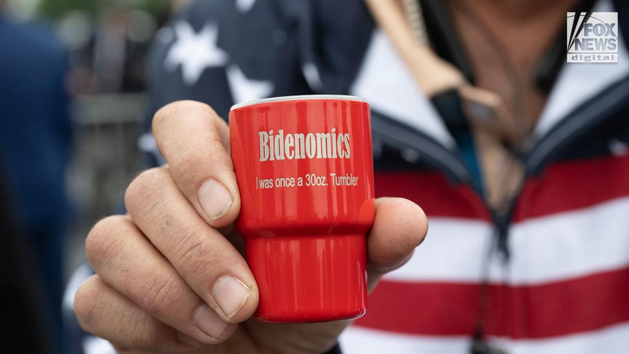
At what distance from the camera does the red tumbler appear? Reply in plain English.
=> Roughly 34.5cm.
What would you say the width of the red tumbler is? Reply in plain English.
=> Close to 4.2cm.
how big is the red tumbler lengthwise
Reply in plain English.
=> 7.1cm or so.
